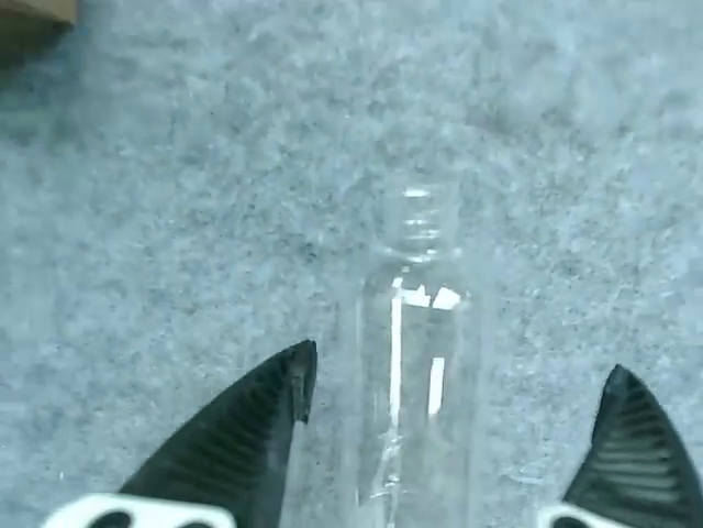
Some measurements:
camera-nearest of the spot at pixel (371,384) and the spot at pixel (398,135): The spot at pixel (398,135).
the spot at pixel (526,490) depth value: 0.175 m.
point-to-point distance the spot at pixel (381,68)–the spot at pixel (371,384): 0.095 m.
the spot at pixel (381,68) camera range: 0.132 m.
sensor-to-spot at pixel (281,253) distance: 0.146 m.
